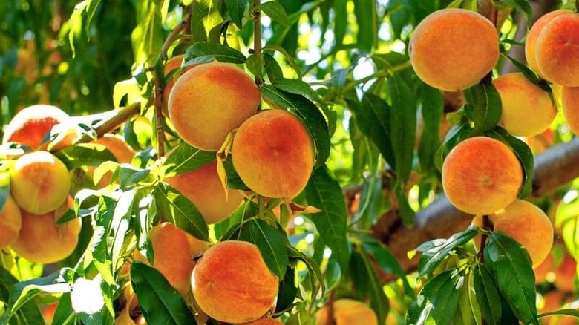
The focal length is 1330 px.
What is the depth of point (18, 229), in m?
1.17
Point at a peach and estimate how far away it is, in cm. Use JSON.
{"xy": [211, 103], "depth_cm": 99.5}
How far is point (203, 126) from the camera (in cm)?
99.8
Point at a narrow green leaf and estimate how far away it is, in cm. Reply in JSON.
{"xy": [329, 213], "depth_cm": 117.2}
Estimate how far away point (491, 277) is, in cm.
102.4
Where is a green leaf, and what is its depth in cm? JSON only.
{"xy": [402, 125], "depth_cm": 127.4}
